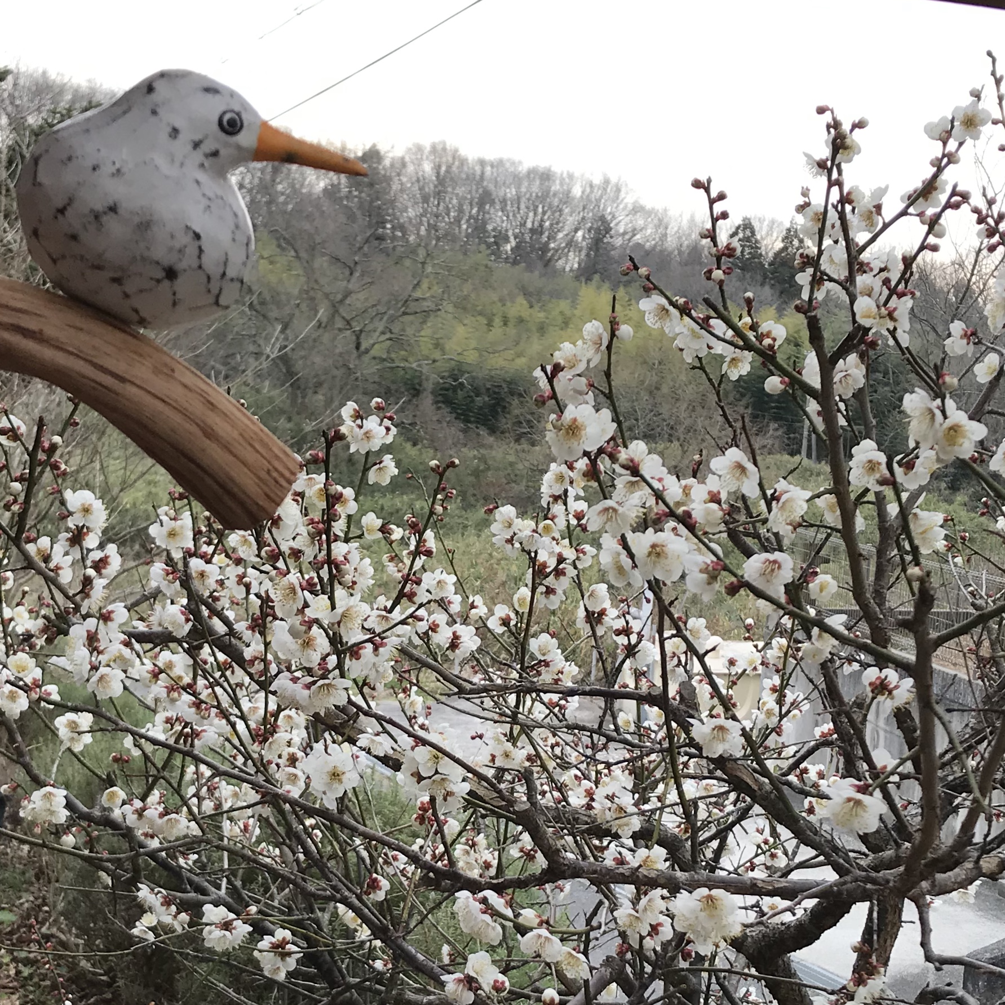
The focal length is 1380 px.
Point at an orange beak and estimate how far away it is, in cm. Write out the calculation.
Location: (301, 152)
Edges: (259, 140), (367, 172)
Size in the image = sqrt((367 - 259)^2 + (172 - 140)^2) = 113 px
Physical size ≈ 4.1 cm
Depth = focal length * physical size / size in the image = 1380 * 4.1 / 113 = 50.1 cm
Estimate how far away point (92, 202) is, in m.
0.468
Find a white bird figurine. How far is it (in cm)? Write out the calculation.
Location: (153, 199)
Edges: (41, 265), (273, 127)
Size in the image = sqrt((273 - 41)^2 + (265 - 127)^2) = 270 px
Physical size ≈ 9.3 cm
Depth = focal length * physical size / size in the image = 1380 * 9.3 / 270 = 47.5 cm
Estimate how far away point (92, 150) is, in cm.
46.8
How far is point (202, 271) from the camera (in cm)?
48.0
